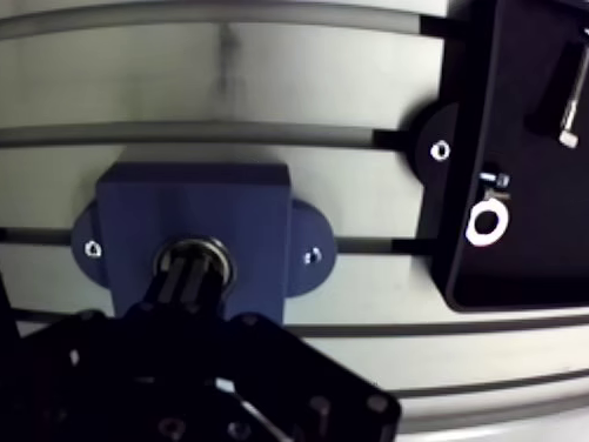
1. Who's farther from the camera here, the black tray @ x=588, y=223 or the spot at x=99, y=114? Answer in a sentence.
The black tray @ x=588, y=223 is further.
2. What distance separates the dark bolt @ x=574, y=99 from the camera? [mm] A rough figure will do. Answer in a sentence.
I'd estimate 163 mm.
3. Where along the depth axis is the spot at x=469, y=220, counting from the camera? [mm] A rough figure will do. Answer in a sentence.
It's about 179 mm away.
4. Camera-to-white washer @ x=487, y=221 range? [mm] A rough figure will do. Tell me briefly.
Approximately 197 mm.
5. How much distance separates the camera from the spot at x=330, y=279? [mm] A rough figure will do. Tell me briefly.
About 212 mm.
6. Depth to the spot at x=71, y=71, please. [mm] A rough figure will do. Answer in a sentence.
The depth is 162 mm.
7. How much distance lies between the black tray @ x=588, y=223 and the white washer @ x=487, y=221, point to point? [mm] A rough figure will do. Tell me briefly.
About 68 mm.
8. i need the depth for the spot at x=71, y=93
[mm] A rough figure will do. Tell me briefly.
Roughly 166 mm from the viewpoint.
